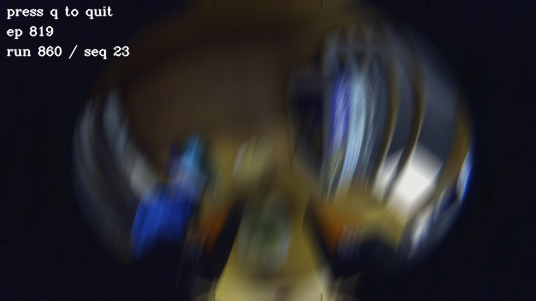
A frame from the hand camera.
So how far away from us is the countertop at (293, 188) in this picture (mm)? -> 291 millimeters
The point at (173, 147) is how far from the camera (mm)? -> 292 millimeters
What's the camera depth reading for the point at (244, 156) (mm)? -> 308 millimeters
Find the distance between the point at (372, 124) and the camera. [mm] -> 176 millimeters
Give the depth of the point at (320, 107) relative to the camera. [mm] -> 177 millimeters
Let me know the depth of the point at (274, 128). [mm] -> 337 millimeters
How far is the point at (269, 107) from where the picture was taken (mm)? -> 304 millimeters
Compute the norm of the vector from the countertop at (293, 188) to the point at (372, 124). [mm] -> 218 millimeters
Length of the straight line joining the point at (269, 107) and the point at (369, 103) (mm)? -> 218 millimeters
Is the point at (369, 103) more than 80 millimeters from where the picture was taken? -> yes
